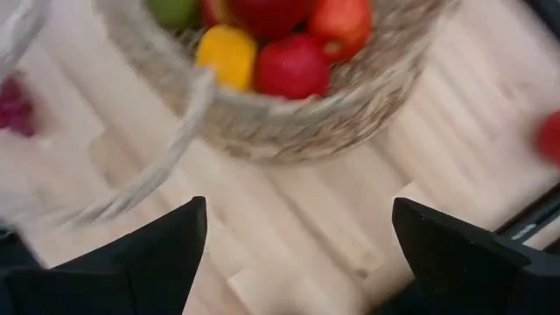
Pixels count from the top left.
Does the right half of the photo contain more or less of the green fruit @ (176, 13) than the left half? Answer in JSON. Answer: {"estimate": "less"}
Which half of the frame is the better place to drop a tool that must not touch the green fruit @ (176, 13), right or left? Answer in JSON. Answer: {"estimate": "right"}
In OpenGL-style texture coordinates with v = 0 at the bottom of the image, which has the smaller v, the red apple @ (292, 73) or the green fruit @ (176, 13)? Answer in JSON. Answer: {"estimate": "the red apple"}
